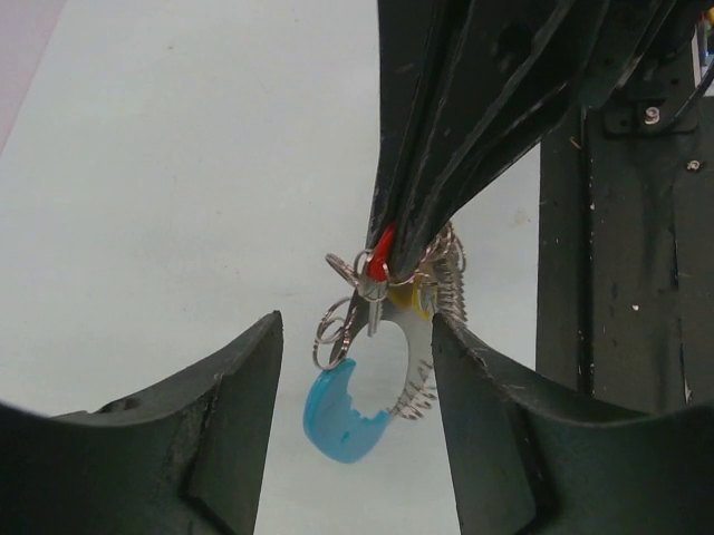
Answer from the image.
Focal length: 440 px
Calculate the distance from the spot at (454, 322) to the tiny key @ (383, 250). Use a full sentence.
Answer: The Euclidean distance from the spot at (454, 322) to the tiny key @ (383, 250) measures 1.3 in.
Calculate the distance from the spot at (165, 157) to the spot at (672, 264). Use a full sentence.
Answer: The Euclidean distance from the spot at (165, 157) to the spot at (672, 264) measures 20.9 in.
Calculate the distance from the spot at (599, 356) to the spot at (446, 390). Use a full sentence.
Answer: The Euclidean distance from the spot at (599, 356) to the spot at (446, 390) measures 9.7 in.
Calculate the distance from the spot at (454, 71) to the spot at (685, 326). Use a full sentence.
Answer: The Euclidean distance from the spot at (454, 71) to the spot at (685, 326) measures 12.4 in.
